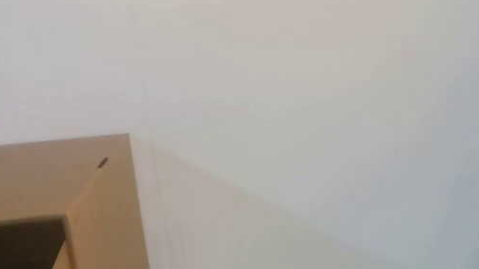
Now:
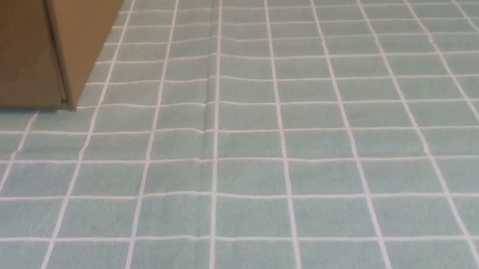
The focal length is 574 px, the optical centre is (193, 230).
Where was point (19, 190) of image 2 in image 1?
out of view
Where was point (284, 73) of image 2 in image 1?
out of view
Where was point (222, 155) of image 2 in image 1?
out of view
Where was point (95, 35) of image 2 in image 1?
out of view
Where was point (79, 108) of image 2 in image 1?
out of view
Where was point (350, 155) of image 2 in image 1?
out of view
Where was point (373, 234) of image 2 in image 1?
out of view
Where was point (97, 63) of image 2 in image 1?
out of view
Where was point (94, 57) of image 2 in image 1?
out of view
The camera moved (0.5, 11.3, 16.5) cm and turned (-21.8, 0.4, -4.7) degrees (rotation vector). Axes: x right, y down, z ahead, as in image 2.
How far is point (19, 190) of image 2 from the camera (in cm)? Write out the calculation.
Match in image 1: out of view, so can't triangulate
Depth ≈ 38.3 cm
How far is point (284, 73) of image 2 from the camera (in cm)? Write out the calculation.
Match in image 1: out of view, so can't triangulate
Depth ≈ 49.4 cm
